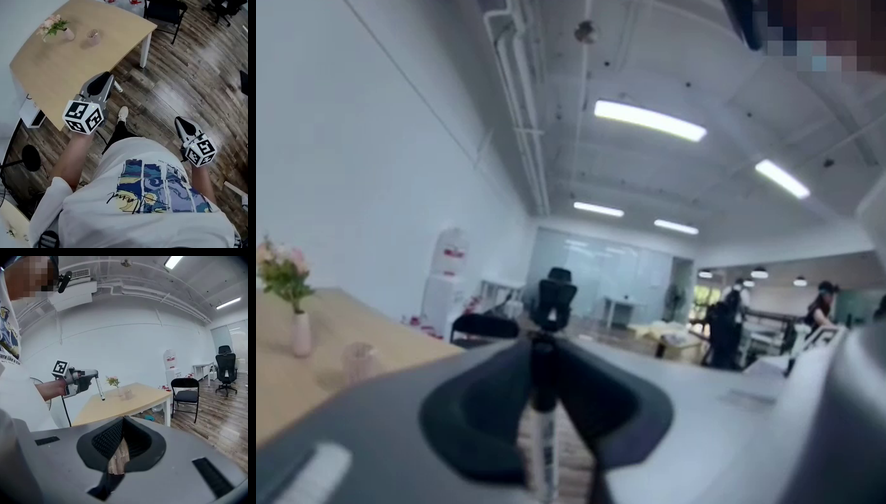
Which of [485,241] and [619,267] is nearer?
[485,241]

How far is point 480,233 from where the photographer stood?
2406 millimetres

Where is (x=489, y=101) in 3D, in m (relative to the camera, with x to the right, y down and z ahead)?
(-0.903, -1.812, 1.787)

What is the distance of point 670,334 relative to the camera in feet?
5.38

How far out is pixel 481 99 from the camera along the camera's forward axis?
5.275 feet

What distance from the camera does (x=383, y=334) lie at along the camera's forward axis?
0.47m

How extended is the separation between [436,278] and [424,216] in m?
0.55

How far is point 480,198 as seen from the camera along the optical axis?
2207mm

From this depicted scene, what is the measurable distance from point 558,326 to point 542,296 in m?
0.46

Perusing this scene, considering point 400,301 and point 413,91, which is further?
point 400,301

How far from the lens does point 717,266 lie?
477.3 centimetres

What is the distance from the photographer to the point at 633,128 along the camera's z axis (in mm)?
2868

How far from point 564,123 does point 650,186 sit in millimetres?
2699

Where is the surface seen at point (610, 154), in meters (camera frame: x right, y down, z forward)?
(0.846, -1.969, 3.692)

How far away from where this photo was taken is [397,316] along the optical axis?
42.18 inches

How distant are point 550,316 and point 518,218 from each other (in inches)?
101.83

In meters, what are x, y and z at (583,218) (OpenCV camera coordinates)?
(0.367, -0.942, 5.371)

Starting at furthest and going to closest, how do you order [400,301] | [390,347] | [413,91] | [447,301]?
[447,301]
[400,301]
[413,91]
[390,347]

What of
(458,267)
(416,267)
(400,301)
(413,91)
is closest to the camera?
(413,91)

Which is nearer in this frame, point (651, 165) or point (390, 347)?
point (390, 347)

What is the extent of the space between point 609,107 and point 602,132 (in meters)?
1.66

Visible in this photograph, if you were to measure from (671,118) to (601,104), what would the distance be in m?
0.69

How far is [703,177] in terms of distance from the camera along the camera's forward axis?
12.057 feet
